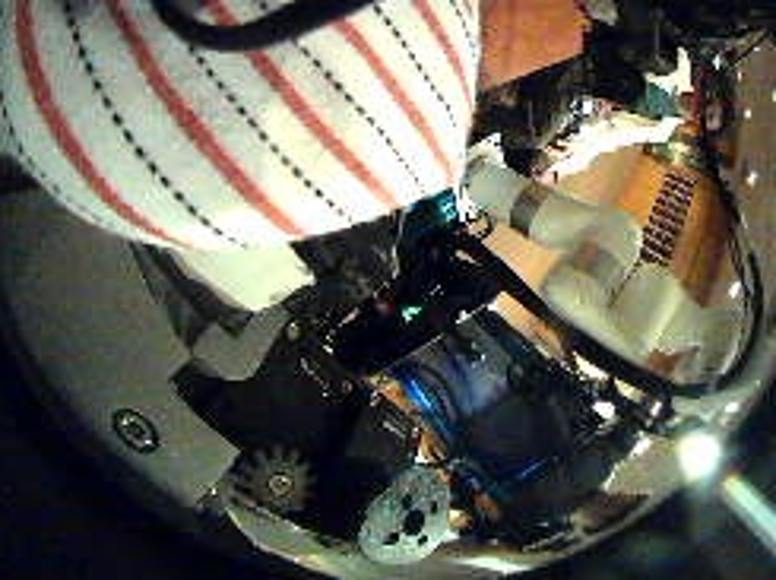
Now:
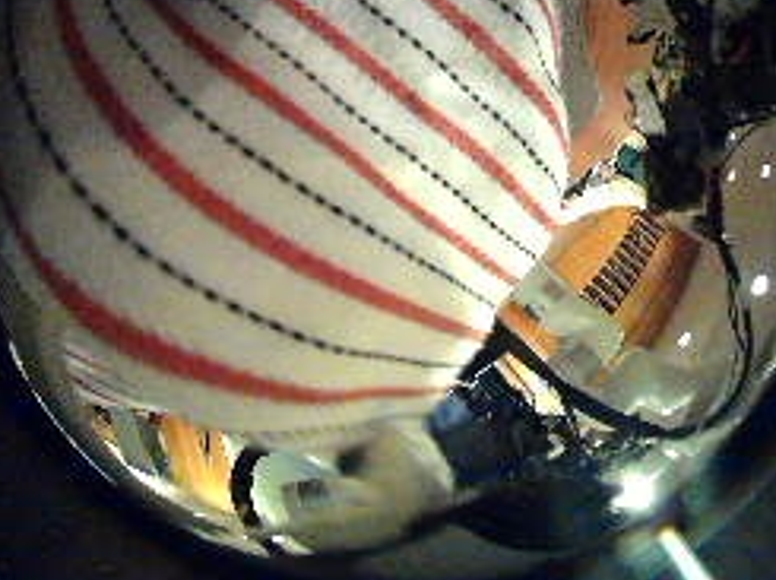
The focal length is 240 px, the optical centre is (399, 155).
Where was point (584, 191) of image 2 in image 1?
[580, 129]
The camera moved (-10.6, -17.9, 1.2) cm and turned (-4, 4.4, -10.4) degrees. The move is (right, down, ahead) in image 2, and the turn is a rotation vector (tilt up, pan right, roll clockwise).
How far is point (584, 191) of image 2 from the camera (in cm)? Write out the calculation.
Match in image 1: (580, 129)
Lens distortion: too large to triangulate
Depth ≈ 82.4 cm
